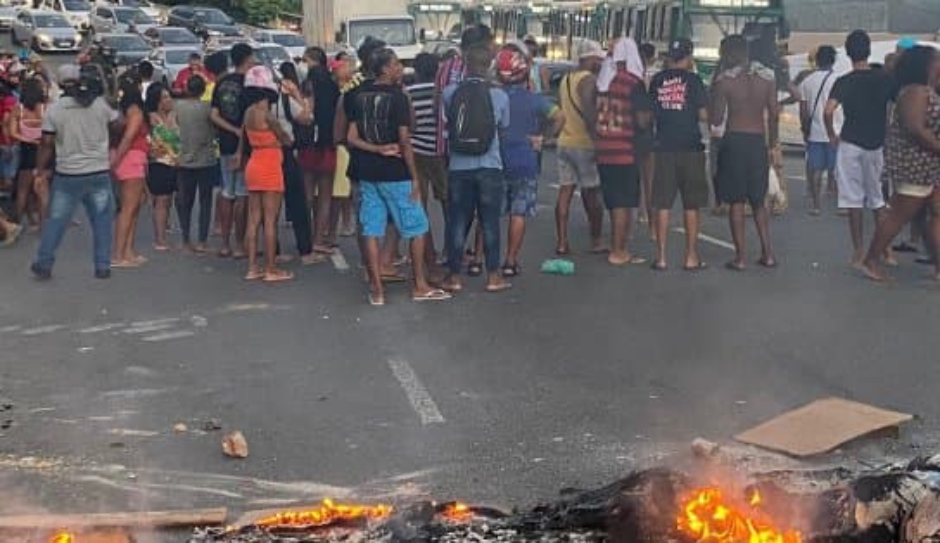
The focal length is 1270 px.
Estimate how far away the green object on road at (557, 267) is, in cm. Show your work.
Endpoints: (541, 264), (575, 268)
Physical size ≈ 27.0 cm
Size in the image = √((575 - 541)² + (268 - 264)²) = 34 px
Distance = focal length · physical size / size in the image = 1270 · 27.0 / 34 = 1008.5 cm
